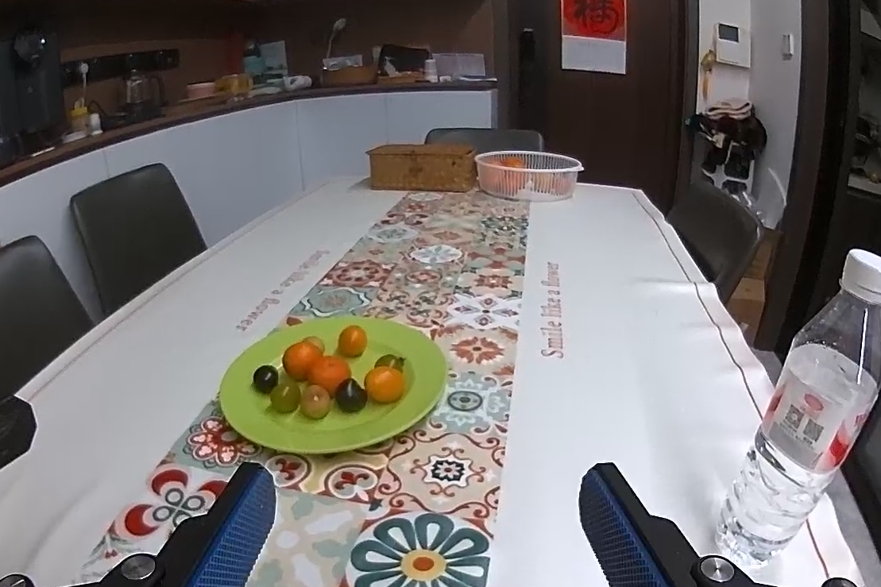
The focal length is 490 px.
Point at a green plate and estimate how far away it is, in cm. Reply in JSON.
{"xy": [290, 432], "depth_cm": 40.2}
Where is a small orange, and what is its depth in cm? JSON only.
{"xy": [387, 382], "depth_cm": 43.3}
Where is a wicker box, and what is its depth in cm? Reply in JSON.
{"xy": [400, 167], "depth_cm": 114.7}
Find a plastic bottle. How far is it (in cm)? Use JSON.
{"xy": [832, 375], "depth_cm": 19.2}
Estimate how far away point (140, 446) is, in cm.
39.5
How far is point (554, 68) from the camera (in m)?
2.14
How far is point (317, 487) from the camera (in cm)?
35.8
